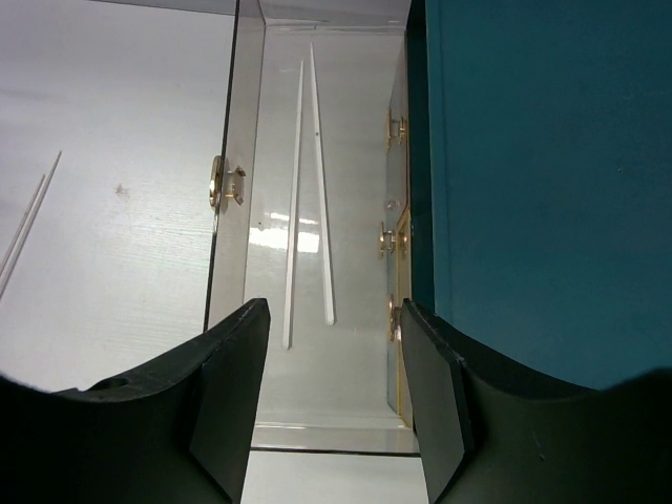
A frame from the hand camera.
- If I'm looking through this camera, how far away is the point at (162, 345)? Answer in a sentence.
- The point at (162, 345) sits 44.6 cm from the camera.
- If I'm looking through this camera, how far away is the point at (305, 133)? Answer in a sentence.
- The point at (305, 133) sits 49.9 cm from the camera.
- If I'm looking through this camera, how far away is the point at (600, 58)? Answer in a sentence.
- The point at (600, 58) sits 25.9 cm from the camera.
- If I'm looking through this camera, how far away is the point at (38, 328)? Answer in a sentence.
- The point at (38, 328) sits 45.1 cm from the camera.
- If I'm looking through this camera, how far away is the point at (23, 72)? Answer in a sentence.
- The point at (23, 72) sits 52.0 cm from the camera.
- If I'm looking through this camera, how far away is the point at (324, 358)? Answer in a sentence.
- The point at (324, 358) sits 44.3 cm from the camera.
